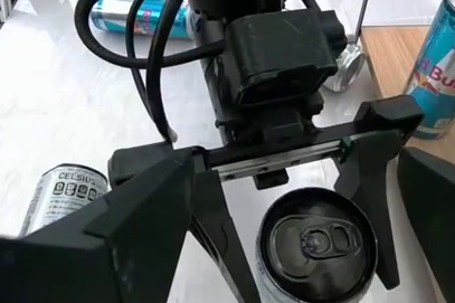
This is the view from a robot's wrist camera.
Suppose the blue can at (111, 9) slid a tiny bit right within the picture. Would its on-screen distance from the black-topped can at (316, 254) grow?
No.
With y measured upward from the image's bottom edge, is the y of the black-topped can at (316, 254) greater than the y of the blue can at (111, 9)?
No.
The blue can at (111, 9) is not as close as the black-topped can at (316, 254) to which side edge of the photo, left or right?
Right.
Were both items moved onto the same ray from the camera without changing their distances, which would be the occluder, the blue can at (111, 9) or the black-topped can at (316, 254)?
The black-topped can.
